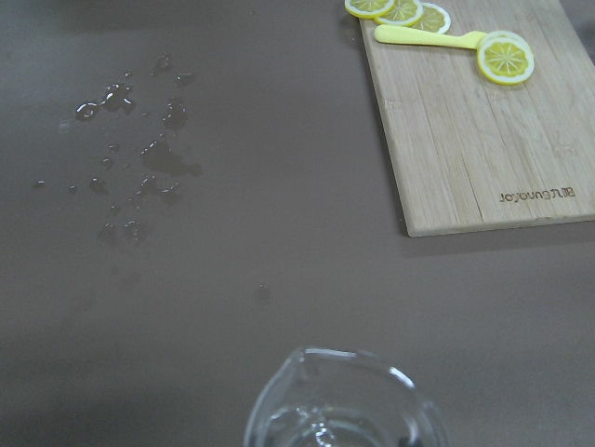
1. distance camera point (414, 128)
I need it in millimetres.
roughly 430 millimetres
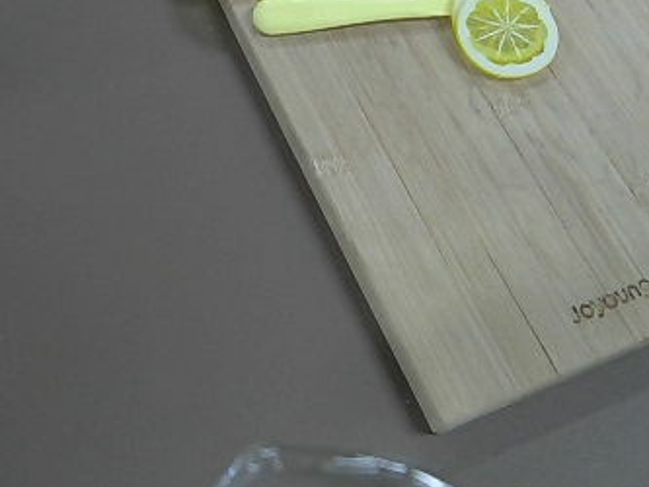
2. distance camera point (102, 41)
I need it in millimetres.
roughly 510 millimetres
